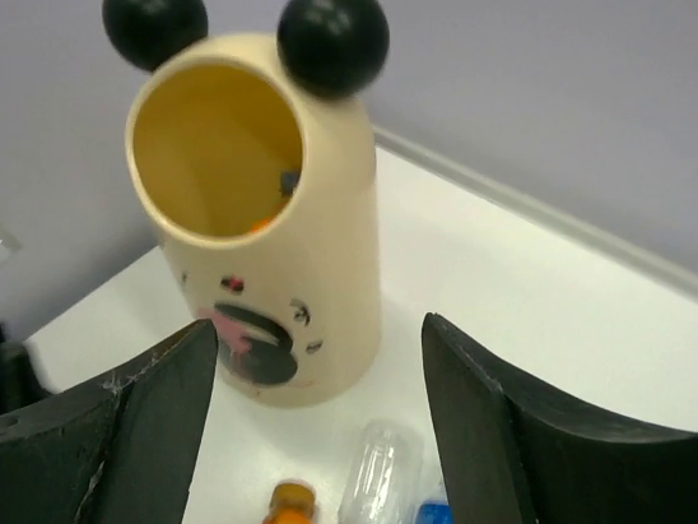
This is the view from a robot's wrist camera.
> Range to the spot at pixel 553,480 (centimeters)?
About 6.1cm.
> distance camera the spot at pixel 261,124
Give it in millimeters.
About 393mm.
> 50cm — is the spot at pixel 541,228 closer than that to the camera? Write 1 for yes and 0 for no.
0
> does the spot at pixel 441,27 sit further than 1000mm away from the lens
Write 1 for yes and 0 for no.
0
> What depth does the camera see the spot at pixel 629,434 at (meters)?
About 0.064m.
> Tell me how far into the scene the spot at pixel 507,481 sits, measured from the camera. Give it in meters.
About 0.077m.
